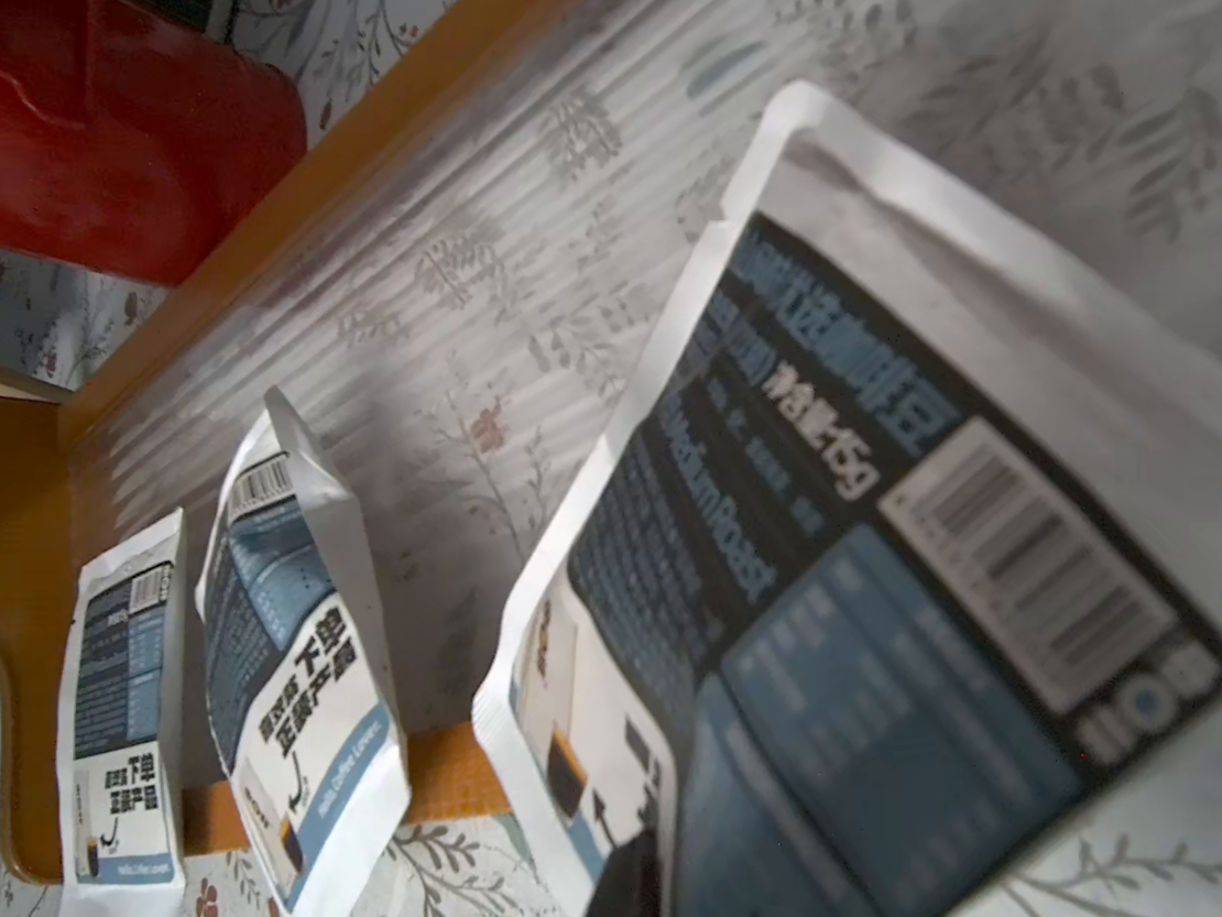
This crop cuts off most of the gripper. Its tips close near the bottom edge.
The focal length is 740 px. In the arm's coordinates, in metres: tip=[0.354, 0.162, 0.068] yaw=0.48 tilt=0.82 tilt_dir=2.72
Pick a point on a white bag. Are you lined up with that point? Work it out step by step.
White bag: at (288, 597)
Where the gripper would land if lowered straight down: (862, 785)
Gap right in the picture ≈ -0.133 m
Gap up in the picture ≈ 0.031 m
Picture right, in the arm's axes = (cos(yaw), sin(yaw)) = (cos(0.48), sin(0.48)) = (0.887, 0.462)
Picture up, in the arm's axes = (-sin(yaw), cos(yaw)) = (-0.462, 0.887)
Move = gap right · picture right + gap up · picture up = -0.133 · (0.887, 0.462) + 0.031 · (-0.462, 0.887) = (-0.132, -0.034) m
Target = tip + move = (0.354, 0.162) + (-0.132, -0.034) = (0.222, 0.128) m
Distance to move = √((-0.132)² + (-0.034)²) = 0.136 m
Lined up (within 0.02 m)? 0.136 ≥ 0.02, so no
